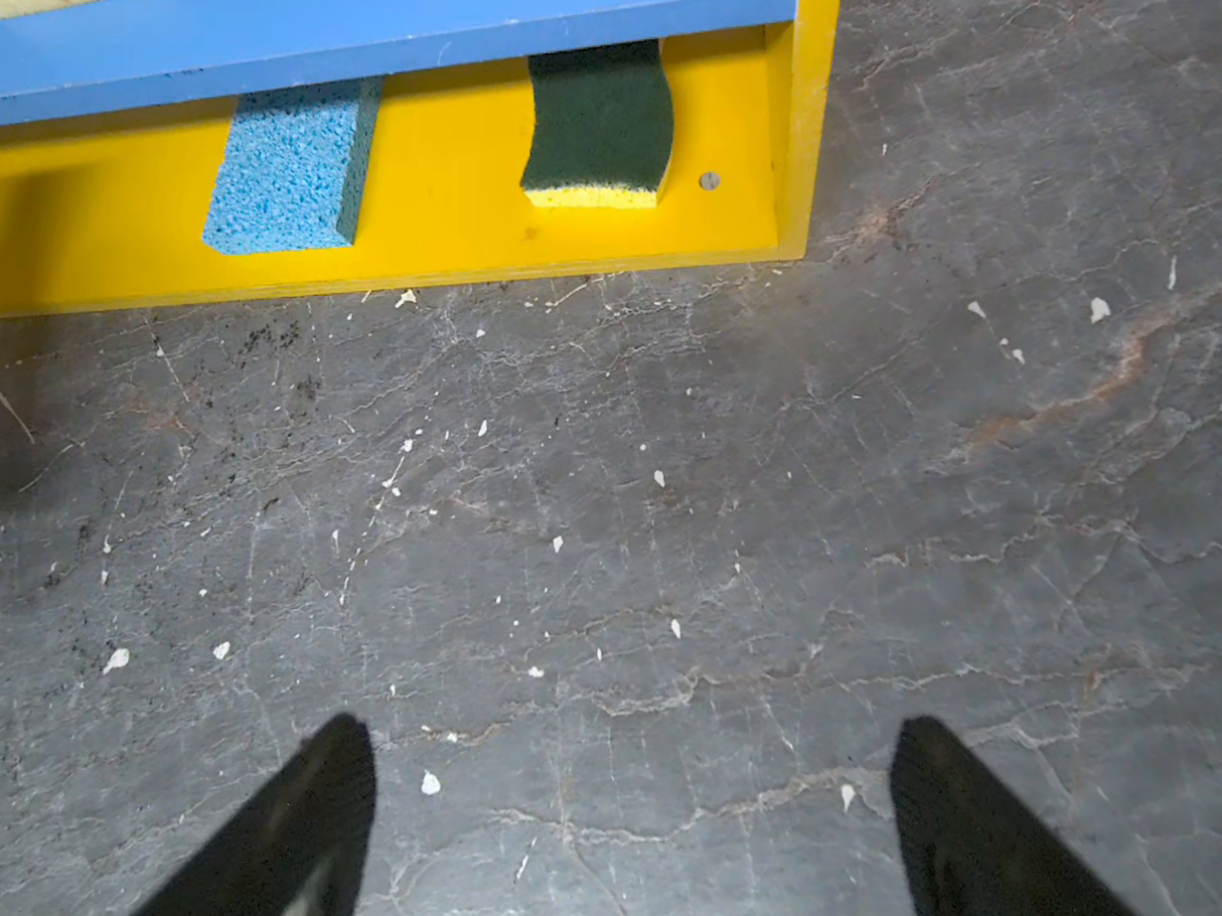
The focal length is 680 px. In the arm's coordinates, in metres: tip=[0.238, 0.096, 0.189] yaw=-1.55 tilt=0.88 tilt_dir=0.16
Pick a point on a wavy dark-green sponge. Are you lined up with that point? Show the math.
Wavy dark-green sponge: pixel (599, 120)
Spot straight below the gripper: (709, 691)
Error right in the picture ≈ -0.036 m
Error up in the picture ≈ 0.227 m
Picture right, in the arm's axes = (cos(yaw), sin(yaw)) = (cos(-1.55), sin(-1.55)) = (0.021, -1.000)
Picture up, in the arm's axes = (-sin(yaw), cos(yaw)) = (1.000, 0.021)
Move = error right × picture right + error up × picture up = -0.036 × (0.021, -1.000) + 0.227 × (1.000, 0.021) = (0.226, 0.041) m
Target = tip + move = (0.238, 0.096) + (0.226, 0.041) = (0.464, 0.137) m
Length of the move = √(0.226² + 0.041²) = 0.230 m
Lined up (within 0.02 m)? 0.230 ≥ 0.02, so no
